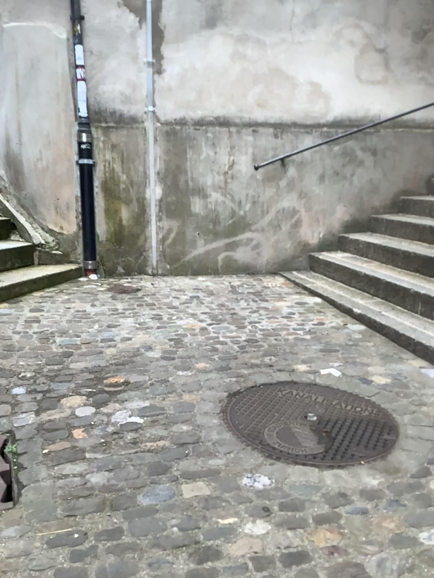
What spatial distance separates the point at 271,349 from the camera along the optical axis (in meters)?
2.98

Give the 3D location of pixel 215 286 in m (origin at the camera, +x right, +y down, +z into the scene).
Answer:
(-0.01, -0.02, 4.31)

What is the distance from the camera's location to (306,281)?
14.4 feet

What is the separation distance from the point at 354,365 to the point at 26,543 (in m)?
1.85

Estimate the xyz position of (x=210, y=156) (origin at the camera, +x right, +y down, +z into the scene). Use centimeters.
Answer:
(-6, -117, 470)

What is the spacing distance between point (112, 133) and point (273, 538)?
3779 millimetres

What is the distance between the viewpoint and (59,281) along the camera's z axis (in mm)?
4159

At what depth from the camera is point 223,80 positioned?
467cm

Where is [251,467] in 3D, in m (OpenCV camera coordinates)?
(0.12, 0.62, 1.85)

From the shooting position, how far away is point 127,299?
386 centimetres

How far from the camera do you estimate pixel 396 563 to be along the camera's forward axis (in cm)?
142

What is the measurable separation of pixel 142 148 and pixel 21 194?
1.12m

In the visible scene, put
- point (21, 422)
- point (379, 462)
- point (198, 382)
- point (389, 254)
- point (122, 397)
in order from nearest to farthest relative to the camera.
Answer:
point (379, 462)
point (21, 422)
point (122, 397)
point (198, 382)
point (389, 254)

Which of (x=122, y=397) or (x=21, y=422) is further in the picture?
(x=122, y=397)

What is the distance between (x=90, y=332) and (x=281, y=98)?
2.88m

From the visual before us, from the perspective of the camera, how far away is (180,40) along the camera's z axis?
14.9 feet

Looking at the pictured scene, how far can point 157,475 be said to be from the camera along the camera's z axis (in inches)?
70.6

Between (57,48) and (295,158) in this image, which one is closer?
(57,48)

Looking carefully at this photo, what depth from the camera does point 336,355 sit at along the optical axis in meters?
2.93

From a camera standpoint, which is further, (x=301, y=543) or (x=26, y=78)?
(x=26, y=78)

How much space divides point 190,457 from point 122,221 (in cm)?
302

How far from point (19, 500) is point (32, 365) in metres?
1.10

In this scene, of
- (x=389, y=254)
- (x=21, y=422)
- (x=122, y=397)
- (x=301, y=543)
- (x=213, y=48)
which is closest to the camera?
(x=301, y=543)
